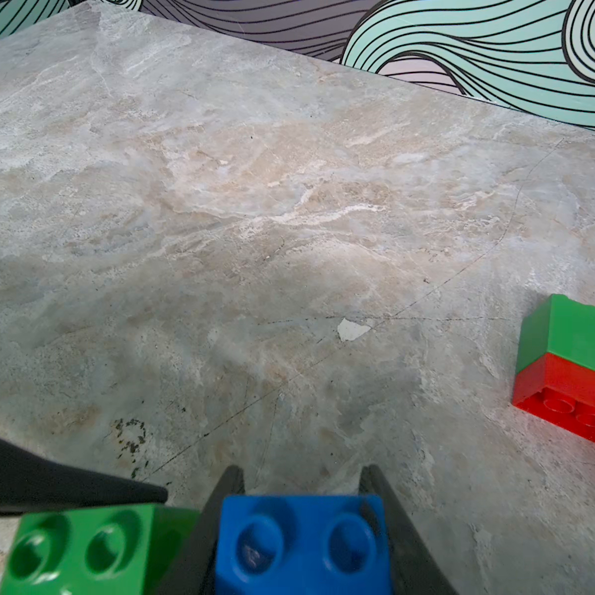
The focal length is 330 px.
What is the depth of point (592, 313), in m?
0.188
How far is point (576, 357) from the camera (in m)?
0.173
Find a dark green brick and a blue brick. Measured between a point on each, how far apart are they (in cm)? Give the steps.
Dark green brick: at (568, 329), depth ≈ 18.2 cm
Blue brick: at (297, 544), depth ≈ 5.8 cm
Difference across the image ≈ 15.0 cm
Depth difference = 18.2 - 5.8 = 12.4 cm
Total distance = sqrt(difference across the image^2 + depth difference^2) = sqrt(15.0^2 + 12.4^2) = 19.5 cm
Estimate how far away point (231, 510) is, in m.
0.061
